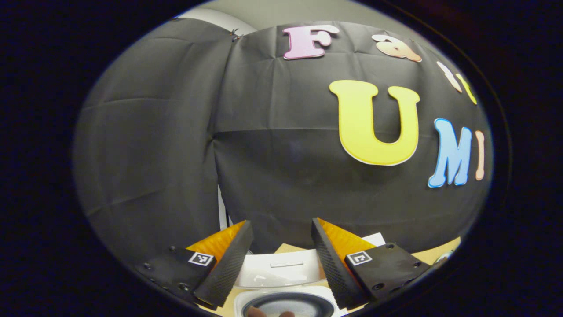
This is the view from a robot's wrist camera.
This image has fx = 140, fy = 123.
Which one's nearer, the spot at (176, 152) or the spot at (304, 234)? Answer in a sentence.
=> Between the spot at (176, 152) and the spot at (304, 234), the one more in the foreground is the spot at (176, 152).
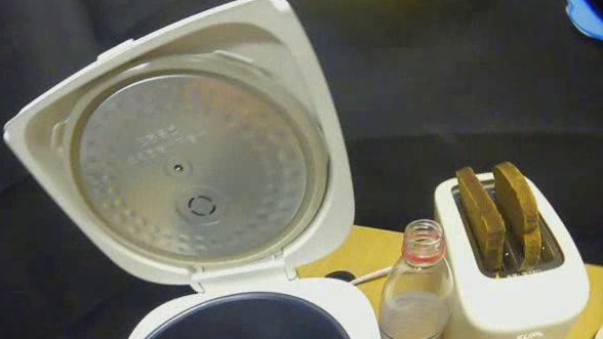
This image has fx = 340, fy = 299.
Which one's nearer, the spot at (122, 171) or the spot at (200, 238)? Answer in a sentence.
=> Between the spot at (122, 171) and the spot at (200, 238), the one more in the foreground is the spot at (122, 171).
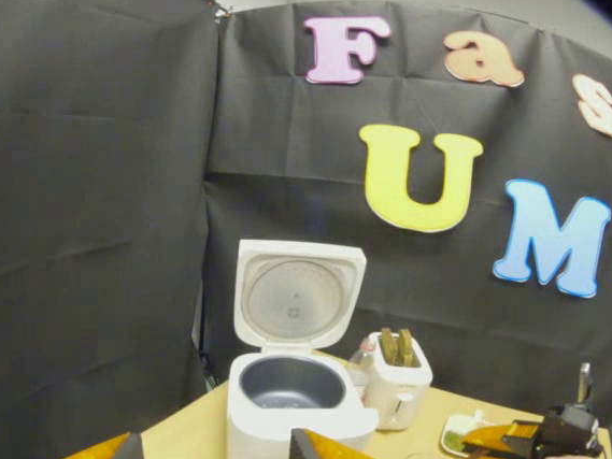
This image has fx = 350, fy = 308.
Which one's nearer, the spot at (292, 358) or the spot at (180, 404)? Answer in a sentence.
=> Between the spot at (292, 358) and the spot at (180, 404), the one more in the foreground is the spot at (292, 358).
